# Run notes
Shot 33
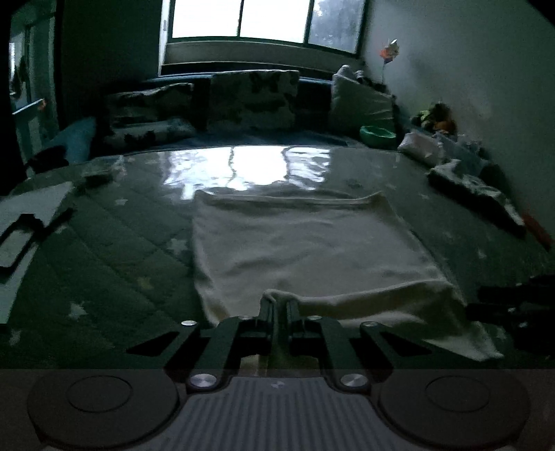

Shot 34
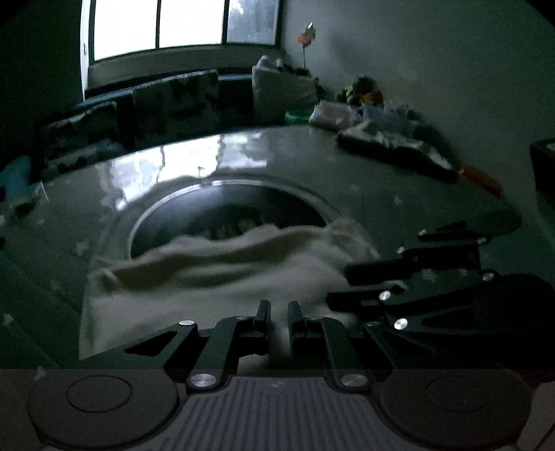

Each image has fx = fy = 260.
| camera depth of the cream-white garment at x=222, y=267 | 217 millimeters |
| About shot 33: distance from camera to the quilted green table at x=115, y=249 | 244 millimeters |
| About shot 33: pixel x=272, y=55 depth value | 1962 millimeters |
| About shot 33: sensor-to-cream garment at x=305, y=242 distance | 291 millimeters |
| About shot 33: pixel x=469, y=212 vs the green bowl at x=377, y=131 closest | pixel x=469, y=212 |
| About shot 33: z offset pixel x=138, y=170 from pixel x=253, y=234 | 94 millimeters |
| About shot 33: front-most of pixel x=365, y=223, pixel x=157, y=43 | pixel x=365, y=223 |
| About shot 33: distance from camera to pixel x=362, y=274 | 264 millimeters |
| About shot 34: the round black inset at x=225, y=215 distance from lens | 308 millimeters |
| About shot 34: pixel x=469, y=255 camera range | 133 millimeters |
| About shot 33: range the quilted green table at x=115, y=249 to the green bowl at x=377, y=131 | 1858 millimeters |
